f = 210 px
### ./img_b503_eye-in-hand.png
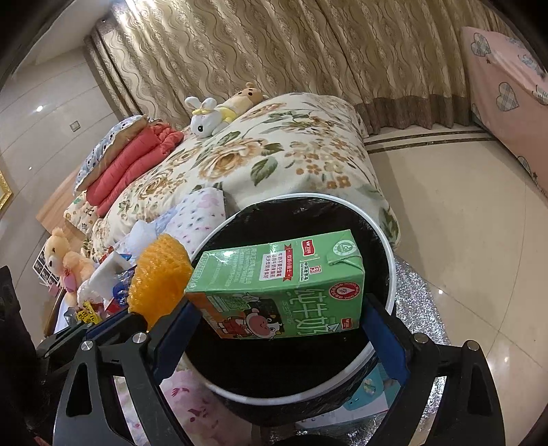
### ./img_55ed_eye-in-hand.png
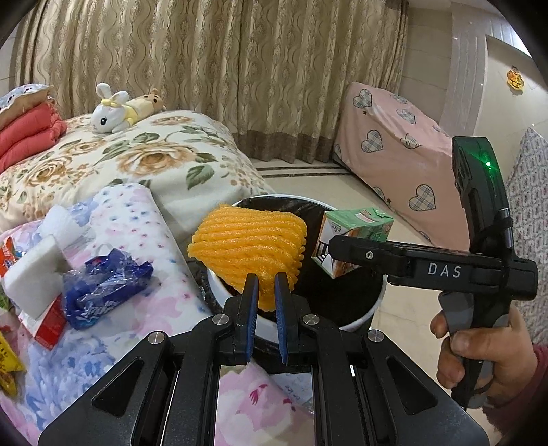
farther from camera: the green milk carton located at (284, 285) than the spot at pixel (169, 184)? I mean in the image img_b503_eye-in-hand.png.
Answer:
no
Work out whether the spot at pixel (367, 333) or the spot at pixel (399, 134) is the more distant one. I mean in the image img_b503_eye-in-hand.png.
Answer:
the spot at pixel (399, 134)
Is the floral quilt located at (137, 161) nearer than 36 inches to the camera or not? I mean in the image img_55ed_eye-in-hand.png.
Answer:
yes
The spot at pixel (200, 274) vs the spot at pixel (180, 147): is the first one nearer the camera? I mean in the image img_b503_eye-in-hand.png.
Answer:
yes
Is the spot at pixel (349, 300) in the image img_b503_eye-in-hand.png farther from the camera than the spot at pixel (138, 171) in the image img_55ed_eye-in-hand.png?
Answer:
no
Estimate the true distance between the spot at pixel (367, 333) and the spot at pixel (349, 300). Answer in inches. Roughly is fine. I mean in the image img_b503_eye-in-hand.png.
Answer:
around 1 inch
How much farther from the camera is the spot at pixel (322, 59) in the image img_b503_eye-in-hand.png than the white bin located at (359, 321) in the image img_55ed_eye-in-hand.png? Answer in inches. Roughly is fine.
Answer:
32 inches
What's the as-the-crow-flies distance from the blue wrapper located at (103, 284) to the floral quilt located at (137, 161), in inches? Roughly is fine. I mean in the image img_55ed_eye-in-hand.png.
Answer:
around 13 inches
